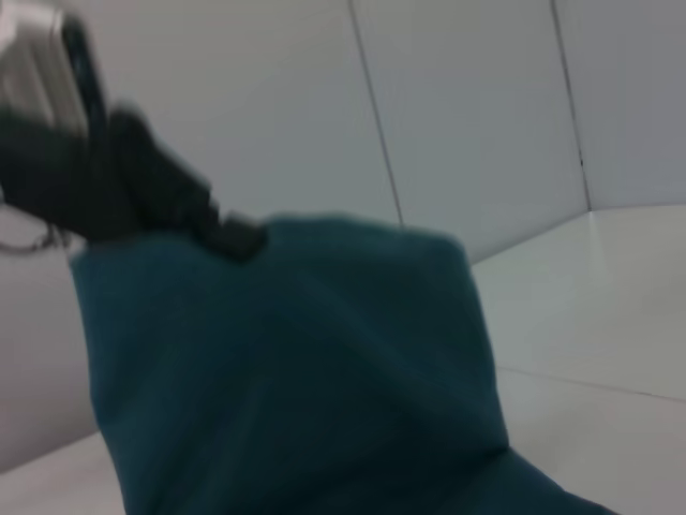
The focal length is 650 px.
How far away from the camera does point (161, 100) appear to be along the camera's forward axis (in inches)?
29.69

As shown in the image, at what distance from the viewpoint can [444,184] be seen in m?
0.95

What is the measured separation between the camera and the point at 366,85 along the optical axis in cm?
88.4

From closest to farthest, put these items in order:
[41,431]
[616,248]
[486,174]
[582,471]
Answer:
1. [582,471]
2. [41,431]
3. [616,248]
4. [486,174]

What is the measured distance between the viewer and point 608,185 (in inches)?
43.35

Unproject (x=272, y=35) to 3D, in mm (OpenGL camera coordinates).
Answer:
(-96, 280, -816)

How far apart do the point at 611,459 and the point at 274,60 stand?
0.62 metres

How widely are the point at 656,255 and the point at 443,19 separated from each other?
44.2 cm

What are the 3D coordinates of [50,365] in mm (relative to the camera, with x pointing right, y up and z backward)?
(-323, -114, -711)

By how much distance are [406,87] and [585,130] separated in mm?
371

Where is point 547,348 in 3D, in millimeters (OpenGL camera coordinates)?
(178, -79, -586)

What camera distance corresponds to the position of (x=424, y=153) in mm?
937

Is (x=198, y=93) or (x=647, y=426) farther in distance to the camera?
(x=198, y=93)

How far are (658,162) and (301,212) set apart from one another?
58.3cm

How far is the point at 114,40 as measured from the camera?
2.387 feet

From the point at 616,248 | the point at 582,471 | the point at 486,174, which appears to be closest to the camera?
the point at 582,471

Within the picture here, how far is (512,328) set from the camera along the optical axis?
657mm

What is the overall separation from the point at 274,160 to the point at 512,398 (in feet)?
1.50

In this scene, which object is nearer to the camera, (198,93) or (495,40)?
(198,93)

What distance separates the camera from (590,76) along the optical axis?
1075 millimetres

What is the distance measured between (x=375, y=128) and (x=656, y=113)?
454 mm

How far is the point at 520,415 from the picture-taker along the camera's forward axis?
47.2 centimetres

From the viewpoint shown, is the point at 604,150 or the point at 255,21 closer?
the point at 255,21
